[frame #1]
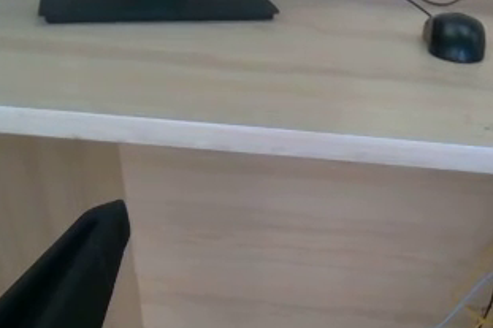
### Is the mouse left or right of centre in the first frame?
right

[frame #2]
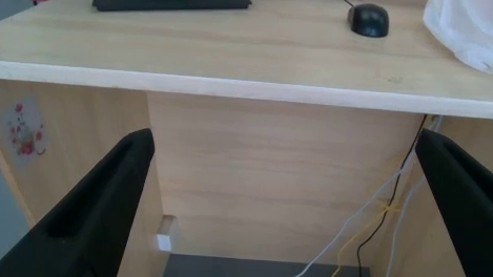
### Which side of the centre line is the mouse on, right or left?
right

